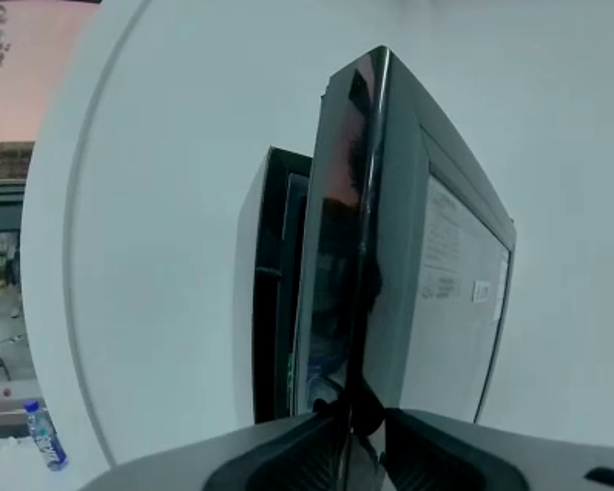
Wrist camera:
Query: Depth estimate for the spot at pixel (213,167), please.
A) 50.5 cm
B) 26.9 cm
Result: A) 50.5 cm
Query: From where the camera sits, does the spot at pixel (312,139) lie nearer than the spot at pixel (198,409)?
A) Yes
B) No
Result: B) No
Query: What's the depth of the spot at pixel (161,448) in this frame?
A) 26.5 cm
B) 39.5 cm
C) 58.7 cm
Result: B) 39.5 cm
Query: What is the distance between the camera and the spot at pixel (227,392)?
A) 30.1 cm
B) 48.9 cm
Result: B) 48.9 cm
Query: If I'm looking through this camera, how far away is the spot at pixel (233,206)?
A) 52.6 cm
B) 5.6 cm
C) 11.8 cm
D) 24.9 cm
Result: A) 52.6 cm
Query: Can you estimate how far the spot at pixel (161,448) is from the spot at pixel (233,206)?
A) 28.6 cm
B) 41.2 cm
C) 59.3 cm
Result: C) 59.3 cm
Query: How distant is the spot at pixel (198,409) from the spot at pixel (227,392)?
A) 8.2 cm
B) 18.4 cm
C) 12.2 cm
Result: A) 8.2 cm
